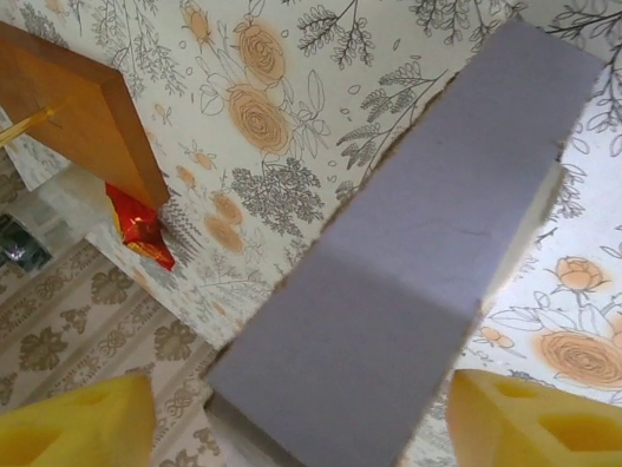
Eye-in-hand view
1. How much more remote from the camera is the point at (202, 241) than the point at (465, 403), in metres? A rough figure will do.
0.32 m
2. Less than 0.2 m from the camera: is that where the point at (34, 32) is? Reply YES or NO.
NO
3. Which one is deeper in the image, the point at (239, 51) or the point at (40, 234)?
the point at (40, 234)
4. Which is further into the scene, the point at (247, 86) or the point at (4, 160)?
the point at (4, 160)
5. how far apart the point at (34, 32) and the point at (465, 403)
Answer in metres. A rough figure will do.
0.37 m
6. Based on this photo, what's the distance between the point at (247, 86) and the point at (202, 241), in metres? A rough figure will do.
0.21 m
